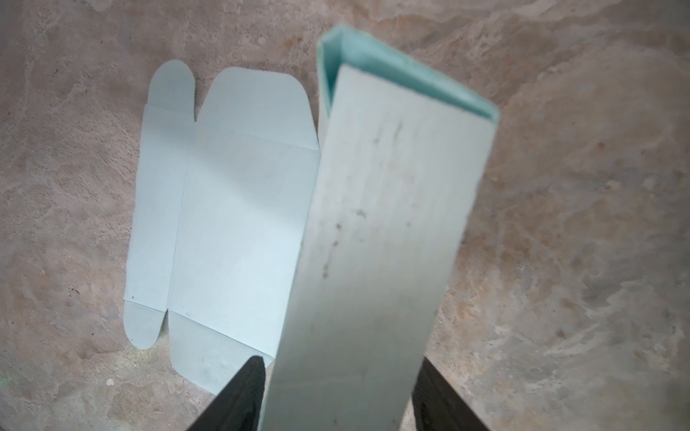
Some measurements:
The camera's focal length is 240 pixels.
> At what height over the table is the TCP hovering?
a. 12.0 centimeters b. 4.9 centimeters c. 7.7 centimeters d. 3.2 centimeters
c. 7.7 centimeters
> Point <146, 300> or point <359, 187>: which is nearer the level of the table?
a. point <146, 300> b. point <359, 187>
a. point <146, 300>
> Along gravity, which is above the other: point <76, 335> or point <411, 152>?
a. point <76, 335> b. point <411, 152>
b. point <411, 152>
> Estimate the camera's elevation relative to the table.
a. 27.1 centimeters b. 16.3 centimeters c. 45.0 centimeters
b. 16.3 centimeters
